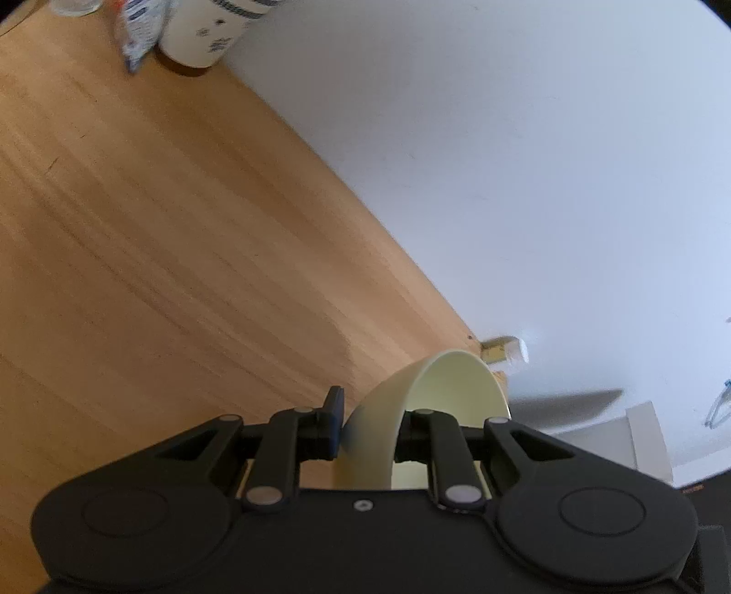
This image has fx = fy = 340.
Q: Is the camera more than 0.9 m away from the spot at pixel 481,205? (Y/N)
A: N
Q: What's the range from the camera to the spot at pixel 548,48? Tell me briefly.
A: About 0.214 m from the camera.
Q: distance from camera to the spot at pixel 571,329? Tell me briefly.
A: 0.521 m or so.
Q: Give me the range from the camera to the spot at pixel 124,433. Tell me briefly.
A: About 0.142 m from the camera.
Q: Is the spot at pixel 277,436 further away from the camera than the spot at pixel 233,192? (Y/N)
A: N
Q: Is the spot at pixel 309,41 more distant from the camera than 0.12 m? (Y/N)
A: Y
Q: How far does the spot at pixel 277,436 sit from the spot at pixel 233,192? Answer in a sentence.
A: I'd say 0.235 m.
